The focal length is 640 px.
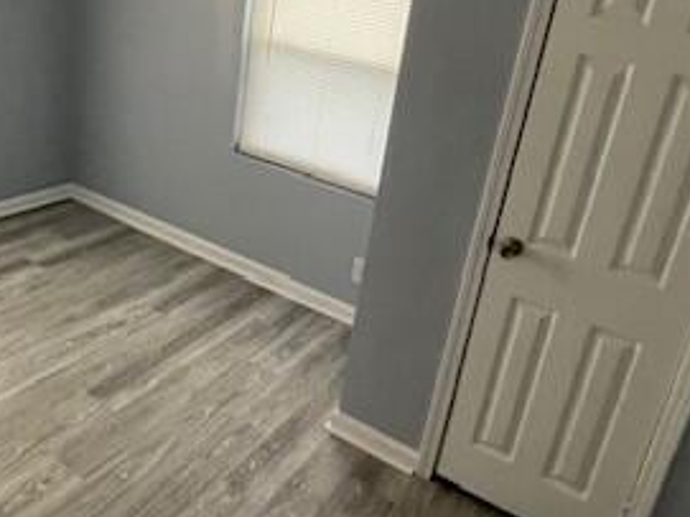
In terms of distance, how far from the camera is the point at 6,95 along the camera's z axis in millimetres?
3457

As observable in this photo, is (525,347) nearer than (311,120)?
Yes

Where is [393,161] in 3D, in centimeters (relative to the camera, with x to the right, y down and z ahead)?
(15, -34, 214)

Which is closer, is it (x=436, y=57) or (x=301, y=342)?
(x=436, y=57)

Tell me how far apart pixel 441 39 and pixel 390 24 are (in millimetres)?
984

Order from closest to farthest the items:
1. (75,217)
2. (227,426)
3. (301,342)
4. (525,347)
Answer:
(525,347)
(227,426)
(301,342)
(75,217)

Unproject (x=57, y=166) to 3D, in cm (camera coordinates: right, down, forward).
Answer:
(-186, -61, 398)

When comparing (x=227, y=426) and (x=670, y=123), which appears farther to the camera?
(x=227, y=426)

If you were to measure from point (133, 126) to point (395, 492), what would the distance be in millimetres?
2521

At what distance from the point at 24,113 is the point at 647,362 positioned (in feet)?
11.2

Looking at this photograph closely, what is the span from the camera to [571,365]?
81.6 inches

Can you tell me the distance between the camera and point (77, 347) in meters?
2.79

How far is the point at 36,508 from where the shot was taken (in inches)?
81.6

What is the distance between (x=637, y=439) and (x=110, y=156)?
319cm

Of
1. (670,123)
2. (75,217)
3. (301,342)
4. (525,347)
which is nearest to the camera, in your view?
(670,123)

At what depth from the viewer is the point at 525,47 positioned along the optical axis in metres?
1.79

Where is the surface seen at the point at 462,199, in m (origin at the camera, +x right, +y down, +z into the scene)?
(0.36, -0.21, 2.07)

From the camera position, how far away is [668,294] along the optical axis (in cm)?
186

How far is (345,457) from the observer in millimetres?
2512

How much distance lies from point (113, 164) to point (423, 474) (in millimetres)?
2615

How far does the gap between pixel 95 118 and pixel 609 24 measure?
3142 mm

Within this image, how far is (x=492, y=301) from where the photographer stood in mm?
2135

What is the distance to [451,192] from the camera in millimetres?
2071
